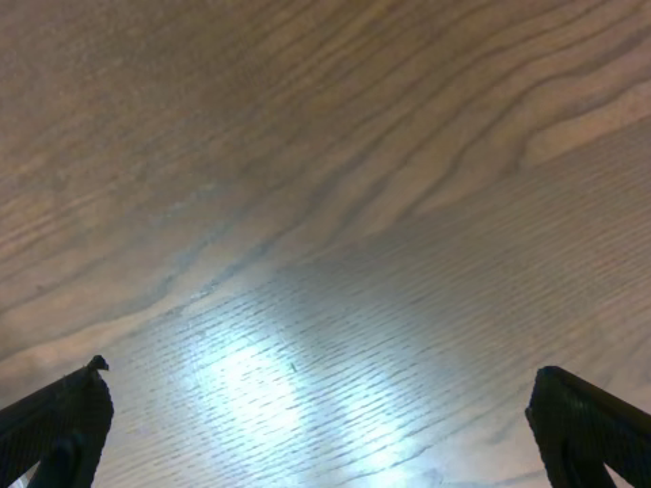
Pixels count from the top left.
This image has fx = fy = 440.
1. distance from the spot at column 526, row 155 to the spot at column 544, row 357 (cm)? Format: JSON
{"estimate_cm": 13.7}
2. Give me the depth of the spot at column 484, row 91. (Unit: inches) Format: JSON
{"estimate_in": 9.8}
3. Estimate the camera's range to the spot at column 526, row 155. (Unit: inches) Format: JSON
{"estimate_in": 10.2}
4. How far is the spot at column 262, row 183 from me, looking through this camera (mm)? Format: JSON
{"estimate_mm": 254}
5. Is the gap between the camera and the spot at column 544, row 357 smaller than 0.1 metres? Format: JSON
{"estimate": false}
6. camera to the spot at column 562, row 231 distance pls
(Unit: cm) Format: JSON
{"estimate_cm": 27.4}
